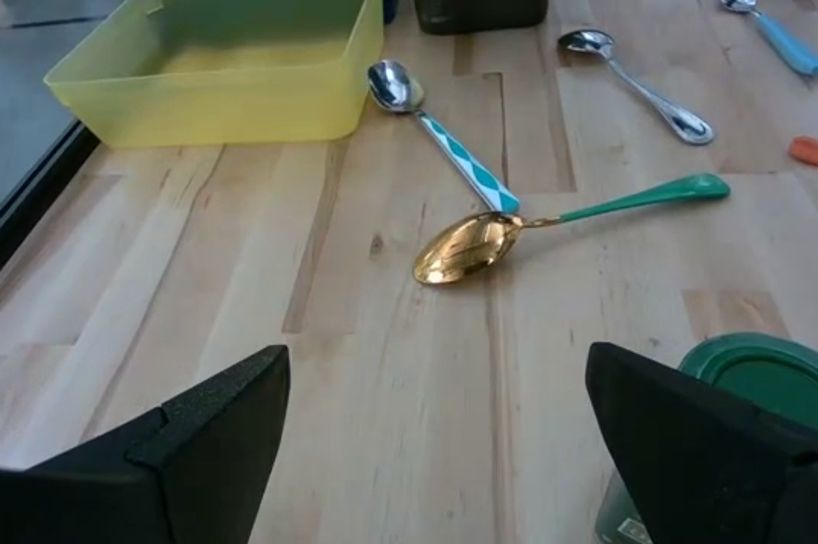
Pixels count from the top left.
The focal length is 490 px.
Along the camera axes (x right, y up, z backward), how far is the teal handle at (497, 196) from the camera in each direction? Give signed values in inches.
(2.5, 2.0, -12.2)
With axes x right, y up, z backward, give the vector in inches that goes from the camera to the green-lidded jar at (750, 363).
(3.5, -0.9, -4.9)
